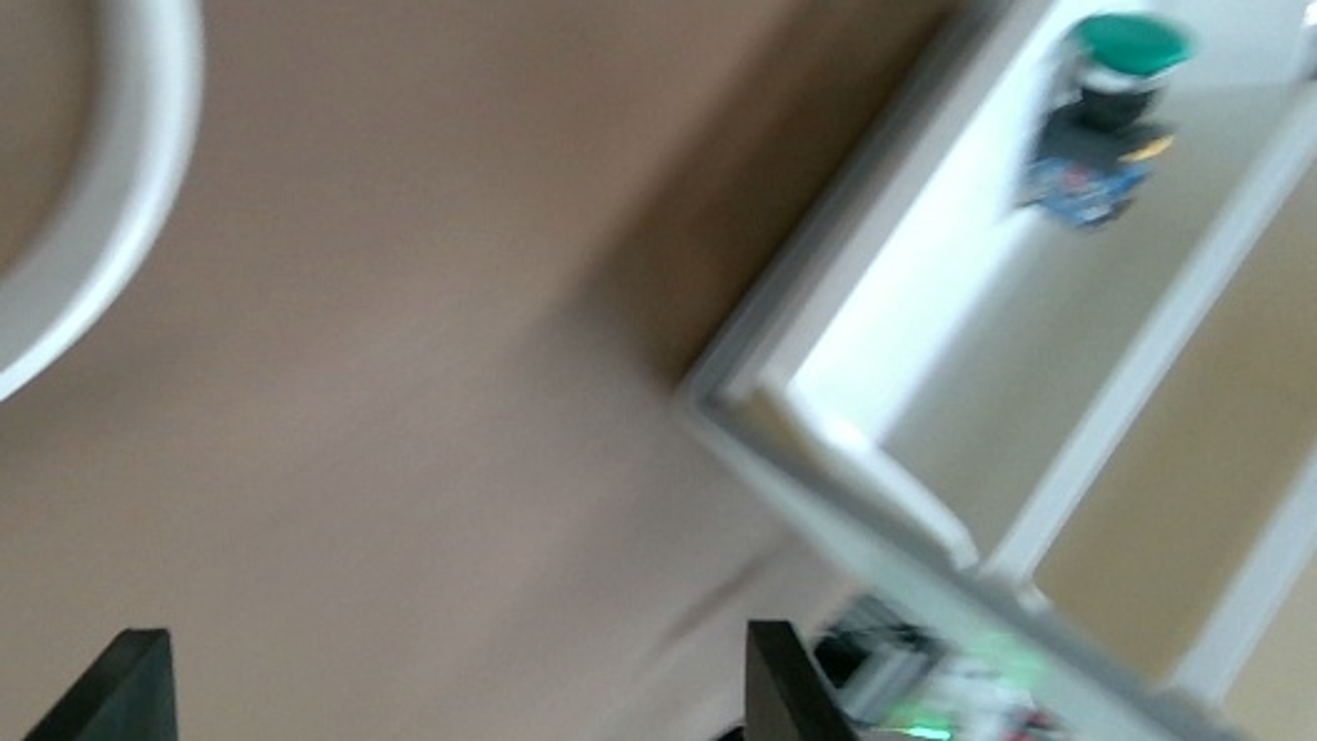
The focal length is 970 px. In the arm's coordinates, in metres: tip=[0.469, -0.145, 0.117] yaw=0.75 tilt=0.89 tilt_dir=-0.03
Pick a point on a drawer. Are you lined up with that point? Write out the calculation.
Drawer: pixel (896, 345)
Where the gripper would land if it went straight down: (143, 300)
Gap right in the image: about 0.273 m
Gap up in the image: about -0.134 m
Image right, in the arm's axes = (cos(yaw), sin(yaw)) = (cos(0.75), sin(0.75)) = (0.732, 0.682)
Image up, in the arm's axes = (-sin(yaw), cos(yaw)) = (-0.682, 0.732)
Move = gap right * image right + gap up * image up = 0.273 * (0.732, 0.682) + (-0.134) * (-0.682, 0.732) = (0.291, 0.088) m
Goal = tip + move = (0.469, -0.145) + (0.291, 0.088) = (0.760, -0.057) m
Length of the move = sqrt(0.291^2 + 0.088^2) = 0.304 m
Lined up (within 0.02 m)? 0.304 >= 0.02, so no
